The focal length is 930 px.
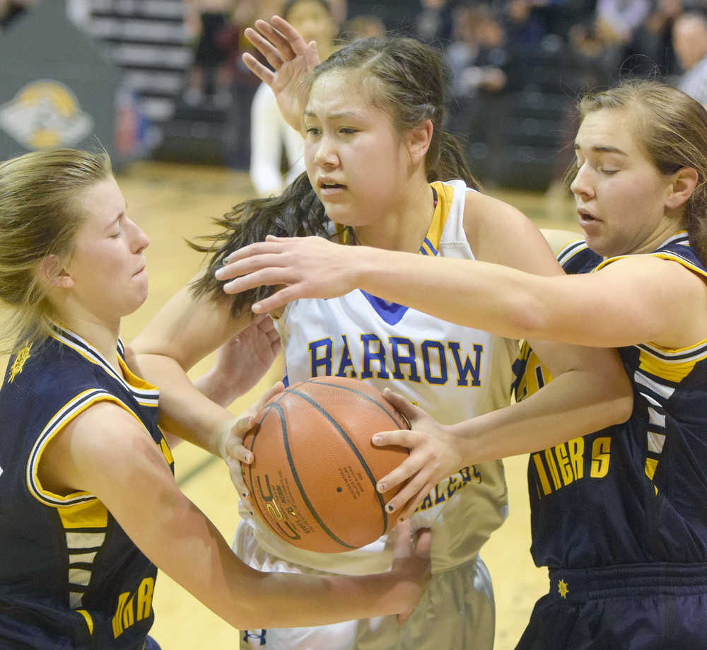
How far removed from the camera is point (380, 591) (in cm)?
213

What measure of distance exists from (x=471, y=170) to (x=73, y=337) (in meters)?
1.25

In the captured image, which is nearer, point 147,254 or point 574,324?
point 574,324

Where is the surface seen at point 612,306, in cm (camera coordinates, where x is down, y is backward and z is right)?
(-4, -181, 50)

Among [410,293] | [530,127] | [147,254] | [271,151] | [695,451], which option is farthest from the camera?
[530,127]

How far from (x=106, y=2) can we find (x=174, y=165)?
373cm

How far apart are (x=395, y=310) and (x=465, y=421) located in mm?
322

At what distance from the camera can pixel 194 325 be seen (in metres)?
2.33

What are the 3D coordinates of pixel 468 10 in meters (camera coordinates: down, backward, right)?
(-4.34, -12.90, 1.59)

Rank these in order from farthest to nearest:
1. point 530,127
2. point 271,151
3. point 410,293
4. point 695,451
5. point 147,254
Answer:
point 530,127, point 147,254, point 271,151, point 695,451, point 410,293

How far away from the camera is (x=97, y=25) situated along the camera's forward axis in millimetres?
16000

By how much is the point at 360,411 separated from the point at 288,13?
4217mm

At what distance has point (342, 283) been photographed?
66.9 inches

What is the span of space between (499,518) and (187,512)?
2.84 ft

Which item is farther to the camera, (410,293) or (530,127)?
(530,127)

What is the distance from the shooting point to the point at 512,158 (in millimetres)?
13086

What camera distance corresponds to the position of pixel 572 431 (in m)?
2.06

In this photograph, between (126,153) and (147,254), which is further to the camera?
(126,153)

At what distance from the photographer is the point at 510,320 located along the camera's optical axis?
1.78 meters

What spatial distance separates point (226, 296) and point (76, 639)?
0.86m

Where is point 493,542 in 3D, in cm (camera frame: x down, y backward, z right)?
(99, -425, 64)

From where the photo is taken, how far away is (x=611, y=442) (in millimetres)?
2160

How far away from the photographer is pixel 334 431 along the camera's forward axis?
6.28 ft
